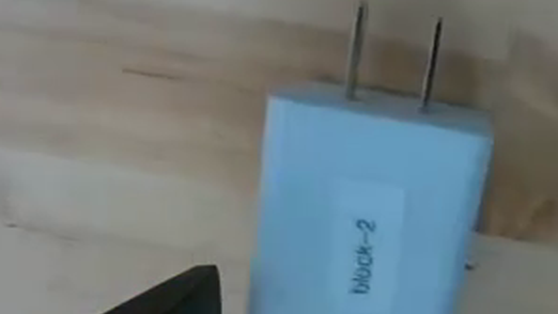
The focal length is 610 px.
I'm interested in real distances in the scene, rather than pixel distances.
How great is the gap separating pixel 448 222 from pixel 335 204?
1.7 centimetres

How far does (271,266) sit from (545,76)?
0.188 ft

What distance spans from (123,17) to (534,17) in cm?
7.4

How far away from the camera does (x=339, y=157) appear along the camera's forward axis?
0.295 feet

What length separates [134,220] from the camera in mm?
127

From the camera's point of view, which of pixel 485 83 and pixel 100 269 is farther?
pixel 100 269

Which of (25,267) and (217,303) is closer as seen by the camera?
(217,303)

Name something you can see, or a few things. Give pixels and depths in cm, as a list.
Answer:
- white plug block [367, 239]: 9.1 cm

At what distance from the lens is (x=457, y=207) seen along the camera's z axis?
0.09 m

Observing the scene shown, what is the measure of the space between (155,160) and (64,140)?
1.9cm

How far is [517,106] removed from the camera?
0.10 meters

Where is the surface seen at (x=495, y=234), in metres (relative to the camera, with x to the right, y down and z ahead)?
(0.041, 0.014, 0.110)

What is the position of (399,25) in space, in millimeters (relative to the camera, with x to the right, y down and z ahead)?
(21, -23, 106)

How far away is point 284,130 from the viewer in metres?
0.09

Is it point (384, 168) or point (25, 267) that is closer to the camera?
point (384, 168)

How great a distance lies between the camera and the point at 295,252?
0.313 ft

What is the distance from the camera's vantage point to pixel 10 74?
4.96 inches

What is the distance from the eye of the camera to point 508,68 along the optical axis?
0.338 ft
